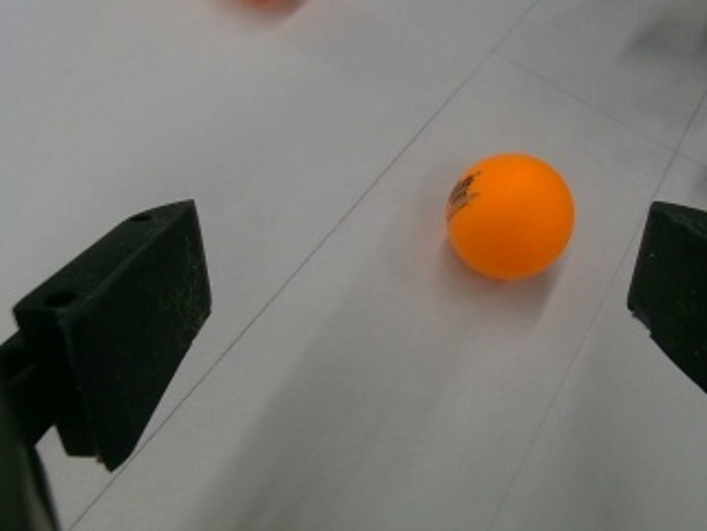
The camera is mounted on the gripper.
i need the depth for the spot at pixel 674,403 0.147 m
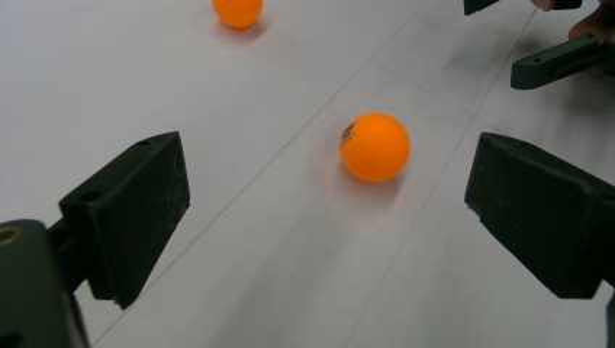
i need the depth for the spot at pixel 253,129 0.209 m
